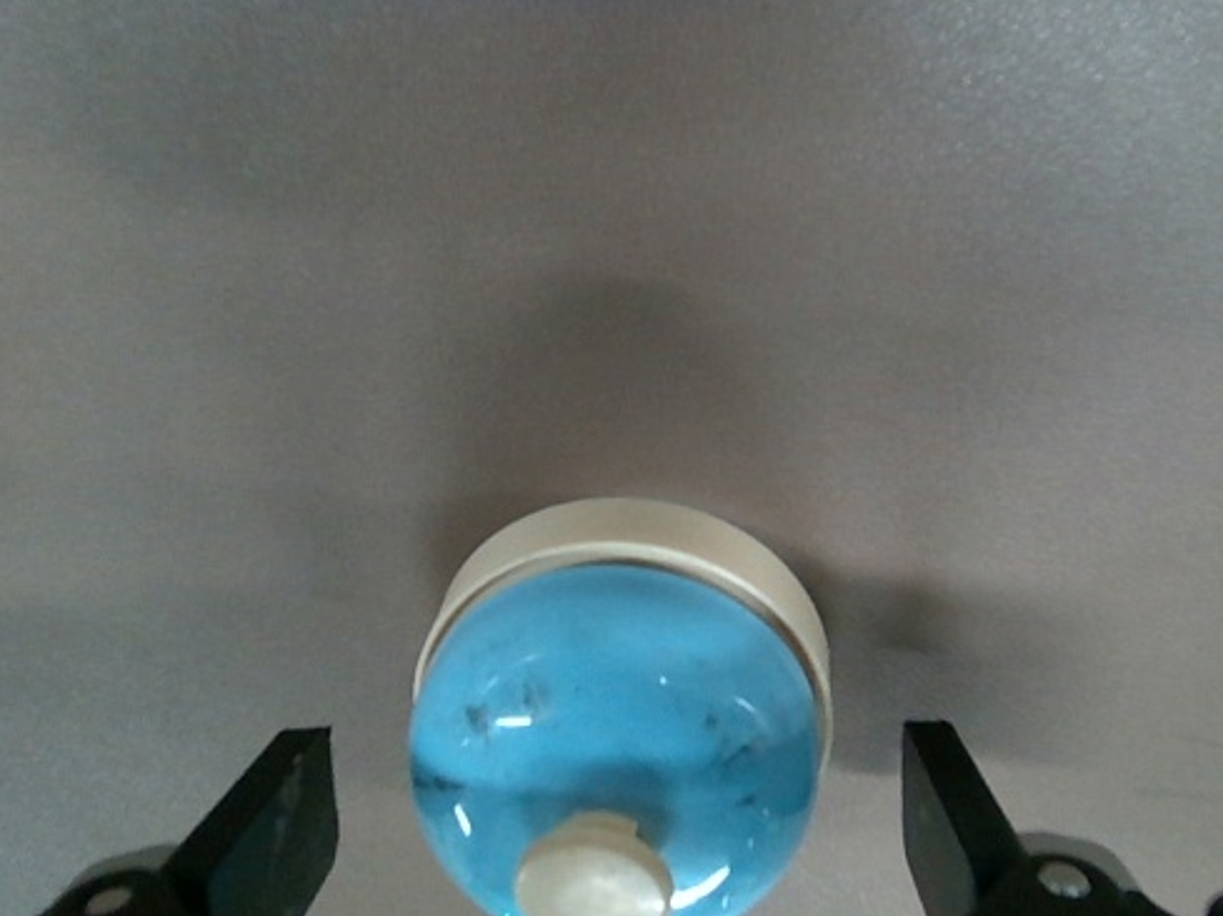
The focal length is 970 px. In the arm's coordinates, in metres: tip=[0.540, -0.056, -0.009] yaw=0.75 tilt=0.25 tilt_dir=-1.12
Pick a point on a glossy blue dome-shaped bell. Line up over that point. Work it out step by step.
Glossy blue dome-shaped bell: at (619, 749)
Spot straight below the gripper: (617, 741)
Offset right in the picture: about 0.006 m
Offset up in the picture: about 0.029 m
Picture right, in the arm's axes = (cos(yaw), sin(yaw)) = (cos(0.75), sin(0.75)) = (0.732, 0.682)
Picture up, in the arm's axes = (-sin(yaw), cos(yaw)) = (-0.682, 0.732)
Move = offset right * picture right + offset up * picture up = 0.006 * (0.732, 0.682) + 0.029 * (-0.682, 0.732) = (-0.015, 0.025) m
Target = tip + move = (0.540, -0.056) + (-0.015, 0.025) = (0.525, -0.031) m
Distance to move = sqrt((-0.015)^2 + 0.025^2) = 0.029 m
Lined up before moving (within 0.02 m)? 0.029 >= 0.02, so no
